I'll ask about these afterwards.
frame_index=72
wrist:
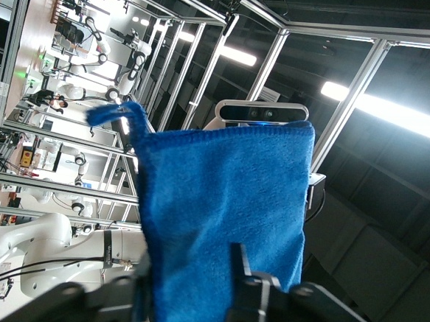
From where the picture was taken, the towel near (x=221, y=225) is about 16.2 cm away.
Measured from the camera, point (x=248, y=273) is 12.4 cm away.
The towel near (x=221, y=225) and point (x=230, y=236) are 1.1 cm apart.
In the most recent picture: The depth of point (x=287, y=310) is 10.6 cm.
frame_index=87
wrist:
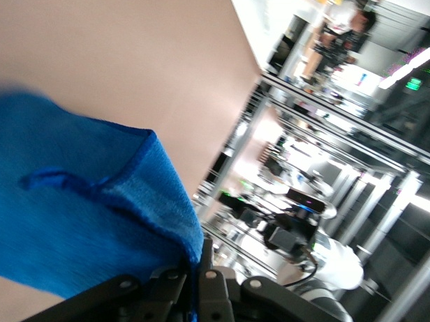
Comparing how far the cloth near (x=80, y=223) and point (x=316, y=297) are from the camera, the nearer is the cloth near (x=80, y=223).
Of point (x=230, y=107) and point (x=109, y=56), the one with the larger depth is point (x=230, y=107).
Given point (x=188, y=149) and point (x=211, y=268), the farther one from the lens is point (x=188, y=149).
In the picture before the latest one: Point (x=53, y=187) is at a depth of 130.5 cm.
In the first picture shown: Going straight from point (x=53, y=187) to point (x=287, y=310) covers 142.7 cm.
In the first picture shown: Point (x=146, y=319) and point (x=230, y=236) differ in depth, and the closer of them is point (x=146, y=319).
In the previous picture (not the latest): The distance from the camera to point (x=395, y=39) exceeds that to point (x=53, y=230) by 29.8 cm.
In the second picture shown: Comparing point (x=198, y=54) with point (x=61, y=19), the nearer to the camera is point (x=61, y=19).
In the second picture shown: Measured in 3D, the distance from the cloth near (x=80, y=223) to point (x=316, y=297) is 45.2 cm.
